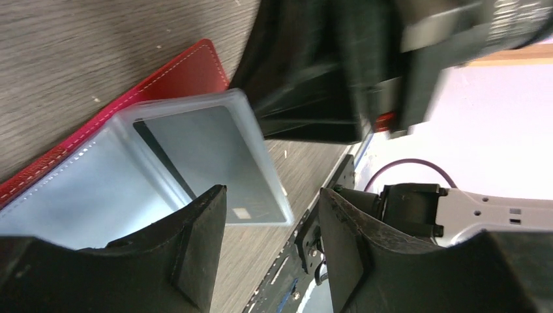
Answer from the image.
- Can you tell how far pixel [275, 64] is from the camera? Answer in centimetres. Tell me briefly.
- Approximately 10.3 centimeters.
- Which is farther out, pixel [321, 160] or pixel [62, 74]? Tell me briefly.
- I'd go with pixel [321, 160].
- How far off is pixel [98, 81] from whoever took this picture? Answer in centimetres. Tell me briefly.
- 12.6 centimeters from the camera.
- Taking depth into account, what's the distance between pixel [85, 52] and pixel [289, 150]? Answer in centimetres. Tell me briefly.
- roughly 20.0 centimeters
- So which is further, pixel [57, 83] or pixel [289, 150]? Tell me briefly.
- Pixel [289, 150] is deeper.
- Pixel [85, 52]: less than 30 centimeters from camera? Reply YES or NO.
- YES
